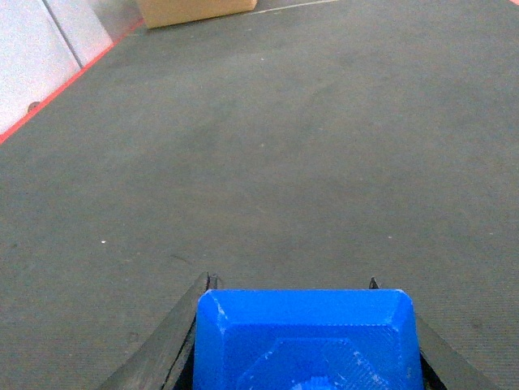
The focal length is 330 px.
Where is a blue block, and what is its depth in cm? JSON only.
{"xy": [312, 339], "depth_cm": 6.0}
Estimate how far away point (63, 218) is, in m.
0.508
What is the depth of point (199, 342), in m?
0.068
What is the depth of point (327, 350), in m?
0.060
